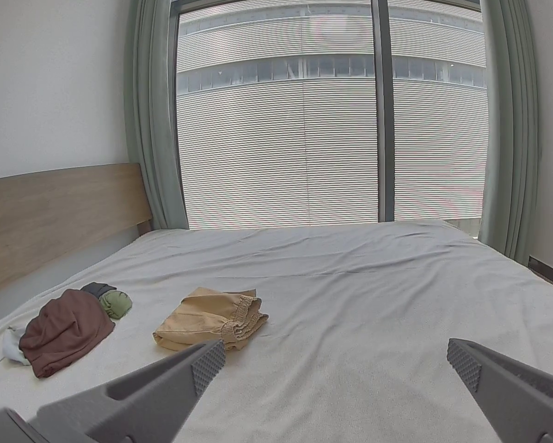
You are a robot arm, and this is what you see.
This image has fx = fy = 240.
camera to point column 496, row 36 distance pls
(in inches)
34.0

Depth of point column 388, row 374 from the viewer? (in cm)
36.7

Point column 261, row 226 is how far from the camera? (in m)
1.670

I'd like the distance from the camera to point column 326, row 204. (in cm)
157.0

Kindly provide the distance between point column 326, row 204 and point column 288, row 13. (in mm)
1328

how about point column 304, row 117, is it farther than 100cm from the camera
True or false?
true

